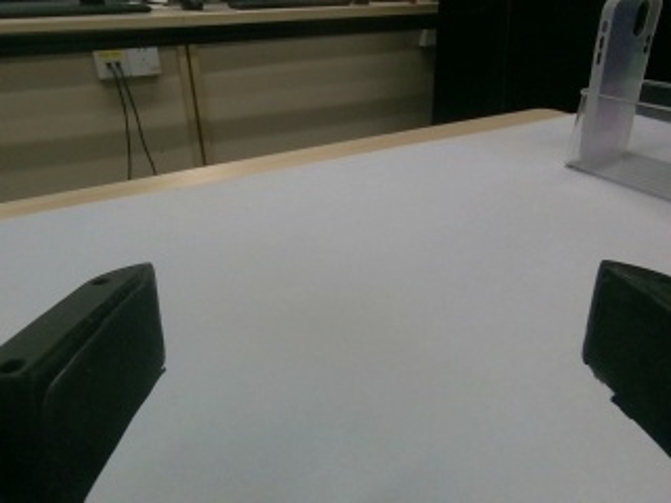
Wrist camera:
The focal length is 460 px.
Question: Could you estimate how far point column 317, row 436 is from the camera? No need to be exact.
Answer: ~19 centimeters.

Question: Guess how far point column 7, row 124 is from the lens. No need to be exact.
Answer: ~116 centimeters.

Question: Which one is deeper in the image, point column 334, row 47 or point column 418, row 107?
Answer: Point column 418, row 107.

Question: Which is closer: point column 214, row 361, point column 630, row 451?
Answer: Point column 630, row 451.

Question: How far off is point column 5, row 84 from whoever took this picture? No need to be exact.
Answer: ~113 centimeters.

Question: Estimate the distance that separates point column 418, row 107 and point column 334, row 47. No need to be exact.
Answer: ~48 centimeters.

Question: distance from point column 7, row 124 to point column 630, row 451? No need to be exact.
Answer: ~144 centimeters.

